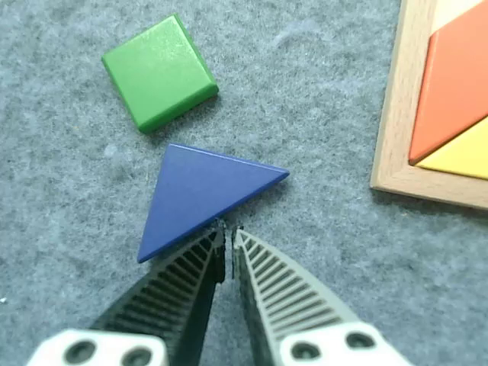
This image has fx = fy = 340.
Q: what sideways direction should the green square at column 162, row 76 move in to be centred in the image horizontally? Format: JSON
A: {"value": "right"}
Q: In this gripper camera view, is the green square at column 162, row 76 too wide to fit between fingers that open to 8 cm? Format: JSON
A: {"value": false}
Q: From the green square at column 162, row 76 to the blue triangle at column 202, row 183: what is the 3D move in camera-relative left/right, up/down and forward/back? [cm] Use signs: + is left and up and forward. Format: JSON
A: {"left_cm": -1.6, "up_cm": -4.1, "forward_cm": -0.6}
